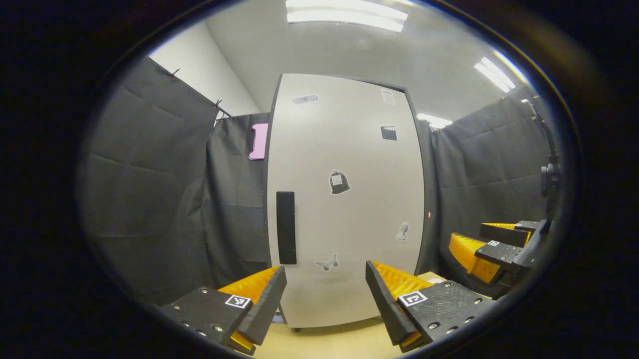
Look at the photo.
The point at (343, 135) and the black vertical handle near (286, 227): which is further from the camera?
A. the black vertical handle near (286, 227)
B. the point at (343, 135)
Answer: B. the point at (343, 135)
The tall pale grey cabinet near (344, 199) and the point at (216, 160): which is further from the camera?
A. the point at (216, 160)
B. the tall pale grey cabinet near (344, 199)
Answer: A. the point at (216, 160)
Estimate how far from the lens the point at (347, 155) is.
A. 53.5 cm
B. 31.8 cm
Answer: B. 31.8 cm
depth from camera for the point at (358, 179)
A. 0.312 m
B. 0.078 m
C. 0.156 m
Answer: A. 0.312 m
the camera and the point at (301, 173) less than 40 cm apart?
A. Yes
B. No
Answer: A. Yes
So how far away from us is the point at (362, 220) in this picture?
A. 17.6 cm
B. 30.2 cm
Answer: B. 30.2 cm
